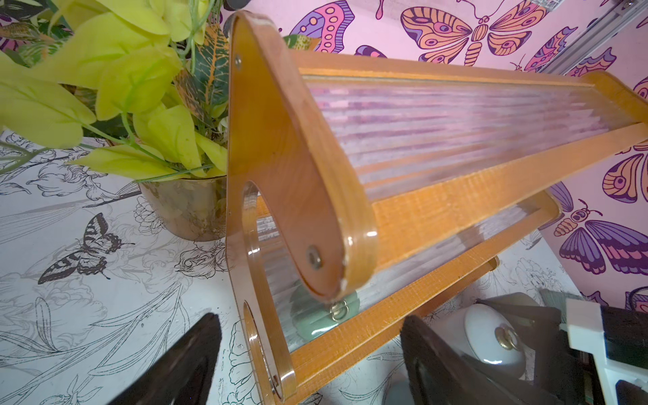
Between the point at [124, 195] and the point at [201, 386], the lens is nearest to the point at [201, 386].
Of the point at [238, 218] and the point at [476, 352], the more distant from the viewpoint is the point at [476, 352].
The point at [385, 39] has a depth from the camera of 48.0 cm.
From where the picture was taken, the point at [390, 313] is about 21.6 cm away.
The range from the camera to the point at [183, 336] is 7.6 cm.
